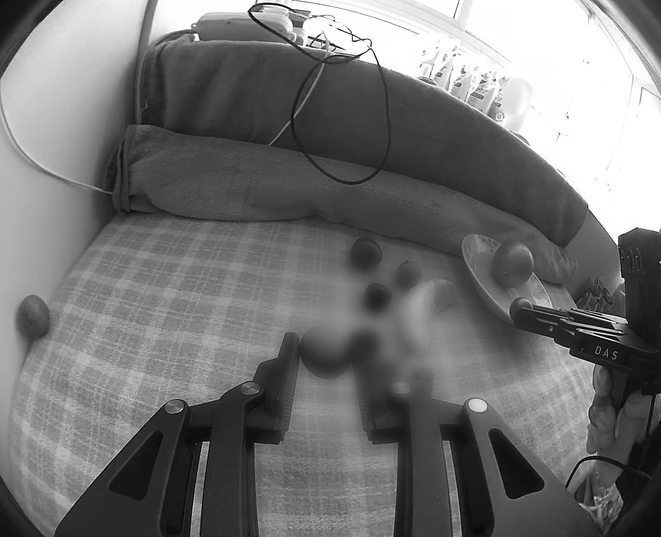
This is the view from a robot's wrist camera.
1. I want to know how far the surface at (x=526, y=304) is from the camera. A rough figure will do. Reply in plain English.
The surface at (x=526, y=304) is at a depth of 176 millimeters.
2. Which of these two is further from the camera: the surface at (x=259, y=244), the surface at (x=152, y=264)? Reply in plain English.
Out of the surface at (x=259, y=244) and the surface at (x=152, y=264), the one further from the camera is the surface at (x=259, y=244).
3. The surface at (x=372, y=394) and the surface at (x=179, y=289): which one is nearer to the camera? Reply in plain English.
In this photo, of the surface at (x=372, y=394) and the surface at (x=179, y=289), the one closer to the camera is the surface at (x=372, y=394).
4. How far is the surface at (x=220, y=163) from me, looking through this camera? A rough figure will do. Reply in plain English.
The camera depth at the surface at (x=220, y=163) is 244 millimeters.
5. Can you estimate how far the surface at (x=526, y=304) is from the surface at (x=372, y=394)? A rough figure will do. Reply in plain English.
The real-world distance between the surface at (x=372, y=394) and the surface at (x=526, y=304) is approximately 195 millimeters.
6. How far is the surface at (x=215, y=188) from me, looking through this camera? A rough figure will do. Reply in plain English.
Measured from the camera, the surface at (x=215, y=188) is 244 millimeters away.
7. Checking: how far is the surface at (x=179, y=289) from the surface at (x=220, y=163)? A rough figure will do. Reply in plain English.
A string stretched from the surface at (x=179, y=289) to the surface at (x=220, y=163) would measure 147 millimeters.
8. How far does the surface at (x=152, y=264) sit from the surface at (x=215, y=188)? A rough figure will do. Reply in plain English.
As the crow flies, the surface at (x=215, y=188) to the surface at (x=152, y=264) is 105 millimeters.
